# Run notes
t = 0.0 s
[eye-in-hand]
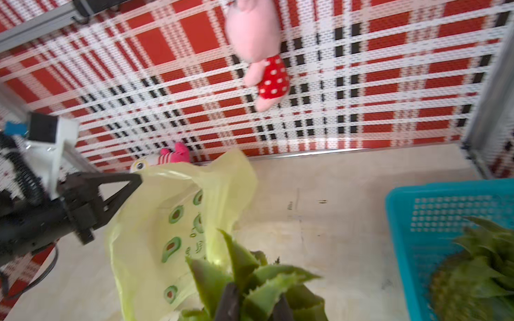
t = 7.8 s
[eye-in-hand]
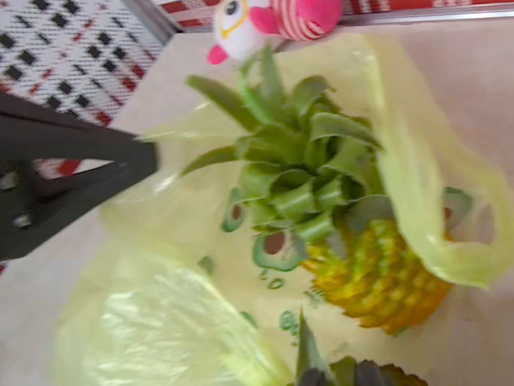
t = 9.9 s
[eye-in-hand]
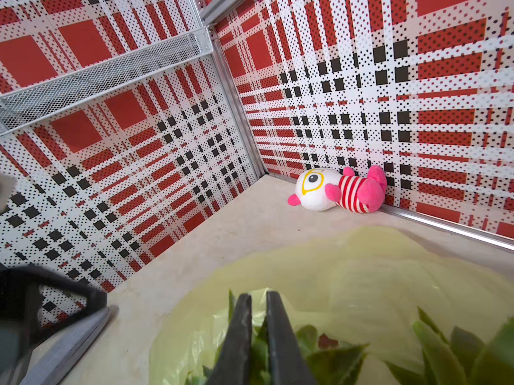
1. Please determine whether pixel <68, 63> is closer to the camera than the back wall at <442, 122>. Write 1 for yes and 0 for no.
0
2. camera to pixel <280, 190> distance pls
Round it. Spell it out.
Sixty-four centimetres
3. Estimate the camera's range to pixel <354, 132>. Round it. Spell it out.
Forty-six centimetres
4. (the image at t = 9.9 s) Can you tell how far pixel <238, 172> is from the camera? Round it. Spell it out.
Seventy-eight centimetres
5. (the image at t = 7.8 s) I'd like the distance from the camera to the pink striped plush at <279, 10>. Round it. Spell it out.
Fifty-two centimetres
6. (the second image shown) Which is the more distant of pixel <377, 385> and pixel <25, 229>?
Pixel <25, 229>
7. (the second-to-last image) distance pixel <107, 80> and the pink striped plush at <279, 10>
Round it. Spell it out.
Forty-three centimetres
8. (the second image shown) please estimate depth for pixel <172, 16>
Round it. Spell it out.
Eighty-five centimetres
